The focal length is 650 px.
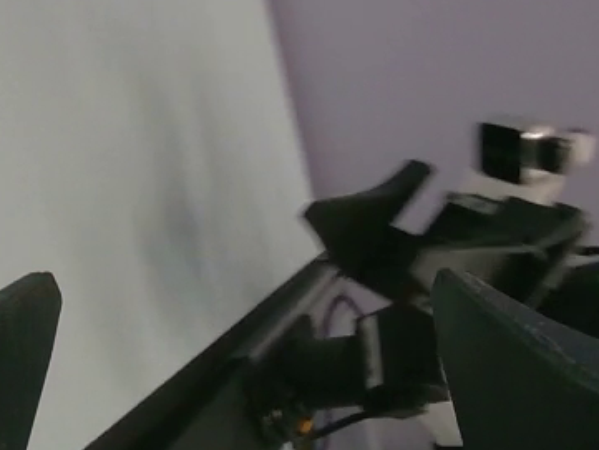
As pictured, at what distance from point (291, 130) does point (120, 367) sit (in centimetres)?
46.8

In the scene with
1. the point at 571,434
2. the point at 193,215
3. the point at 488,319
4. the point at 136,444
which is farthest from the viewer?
the point at 193,215

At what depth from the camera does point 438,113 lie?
0.835 m

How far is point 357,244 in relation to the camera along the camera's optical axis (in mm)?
378

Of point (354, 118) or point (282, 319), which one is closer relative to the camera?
point (282, 319)

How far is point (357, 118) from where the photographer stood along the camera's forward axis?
2.822 feet

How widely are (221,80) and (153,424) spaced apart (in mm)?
328

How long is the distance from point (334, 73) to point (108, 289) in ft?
1.874

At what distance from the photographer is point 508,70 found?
80.5cm

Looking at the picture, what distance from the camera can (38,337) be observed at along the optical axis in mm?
133

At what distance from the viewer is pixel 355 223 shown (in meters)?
0.375

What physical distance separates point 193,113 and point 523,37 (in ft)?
1.550

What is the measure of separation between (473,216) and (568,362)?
0.316 m

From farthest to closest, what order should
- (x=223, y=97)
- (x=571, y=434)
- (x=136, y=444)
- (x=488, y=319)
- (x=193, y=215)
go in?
(x=223, y=97), (x=193, y=215), (x=136, y=444), (x=488, y=319), (x=571, y=434)

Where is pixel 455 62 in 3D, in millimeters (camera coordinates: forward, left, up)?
(818, -193, 206)

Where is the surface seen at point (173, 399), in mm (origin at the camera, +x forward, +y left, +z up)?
(411, 82, -110)

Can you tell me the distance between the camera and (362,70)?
2.780 ft

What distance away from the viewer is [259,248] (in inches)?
24.00

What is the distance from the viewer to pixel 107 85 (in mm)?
391

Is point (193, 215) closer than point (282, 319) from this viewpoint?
Yes

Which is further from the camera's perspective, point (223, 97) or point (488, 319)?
point (223, 97)

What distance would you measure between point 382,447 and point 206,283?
0.544 metres

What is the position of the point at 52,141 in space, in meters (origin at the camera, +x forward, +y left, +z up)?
(0.331, 0.131, 0.045)
